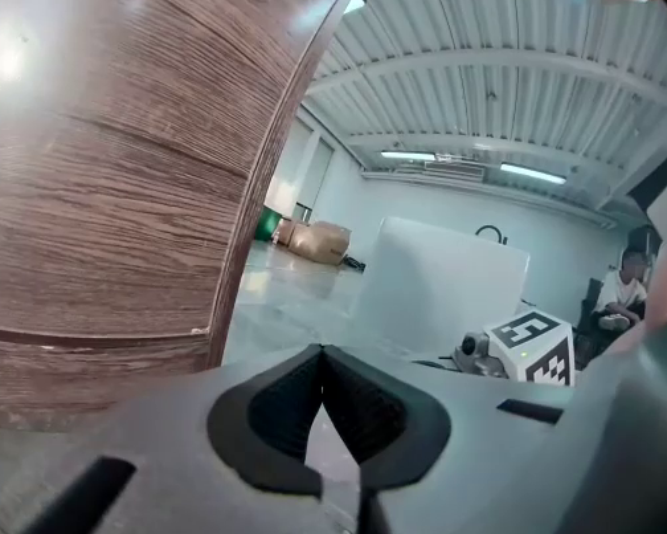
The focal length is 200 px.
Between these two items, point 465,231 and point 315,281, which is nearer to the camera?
point 315,281

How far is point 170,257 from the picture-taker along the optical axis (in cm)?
12.3

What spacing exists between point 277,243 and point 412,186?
3.70 meters

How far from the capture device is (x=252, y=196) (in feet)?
0.52

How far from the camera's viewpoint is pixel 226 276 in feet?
0.54

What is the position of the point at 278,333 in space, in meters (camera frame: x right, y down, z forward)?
(-0.179, 0.222, 0.635)

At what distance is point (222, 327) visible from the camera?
17.9 centimetres

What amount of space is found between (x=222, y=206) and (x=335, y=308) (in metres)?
1.02

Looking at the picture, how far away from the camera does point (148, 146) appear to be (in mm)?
87

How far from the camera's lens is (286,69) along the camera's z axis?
133mm

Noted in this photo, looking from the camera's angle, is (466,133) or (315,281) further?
(466,133)

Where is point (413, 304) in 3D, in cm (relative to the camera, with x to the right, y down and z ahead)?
(37.8, 17.8, 91.8)

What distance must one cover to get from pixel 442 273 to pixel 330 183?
4.34 meters

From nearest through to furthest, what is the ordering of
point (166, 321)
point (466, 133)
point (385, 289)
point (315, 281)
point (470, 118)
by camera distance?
1. point (166, 321)
2. point (385, 289)
3. point (315, 281)
4. point (470, 118)
5. point (466, 133)

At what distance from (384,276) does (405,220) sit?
0.983 ft

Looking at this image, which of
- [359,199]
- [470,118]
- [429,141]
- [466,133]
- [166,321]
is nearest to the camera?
[166,321]

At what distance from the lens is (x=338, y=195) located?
493.2 centimetres

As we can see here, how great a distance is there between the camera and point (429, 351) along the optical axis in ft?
2.82

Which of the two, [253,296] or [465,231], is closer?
[253,296]

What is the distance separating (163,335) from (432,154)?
4409mm

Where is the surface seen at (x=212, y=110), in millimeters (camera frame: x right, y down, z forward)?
(-89, -116, 107)

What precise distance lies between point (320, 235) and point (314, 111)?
2633 millimetres

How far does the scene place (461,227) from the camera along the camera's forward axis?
4080 millimetres
